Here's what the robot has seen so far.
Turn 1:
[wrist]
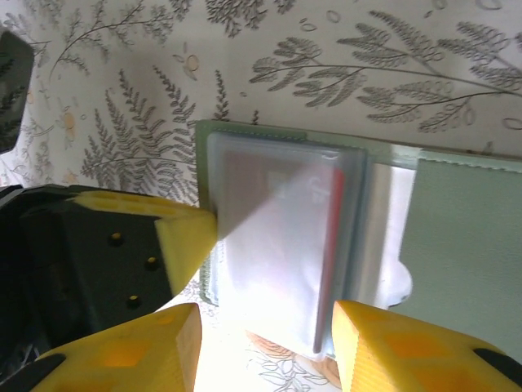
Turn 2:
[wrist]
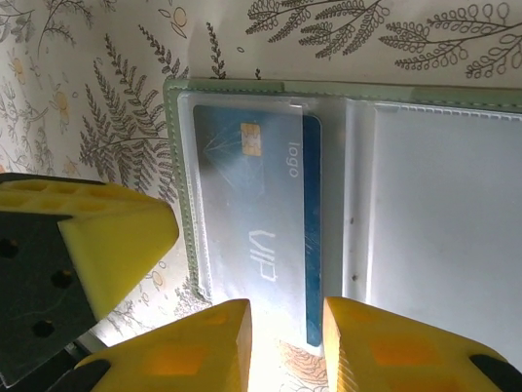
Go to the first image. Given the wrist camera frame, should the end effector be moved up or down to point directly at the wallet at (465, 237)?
Looks like up.
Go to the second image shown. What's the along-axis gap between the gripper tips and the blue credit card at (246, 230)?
Roughly 5.1 centimeters ahead of the tips.
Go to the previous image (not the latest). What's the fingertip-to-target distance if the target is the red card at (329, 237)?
Around 4.5 centimeters, I'd say.
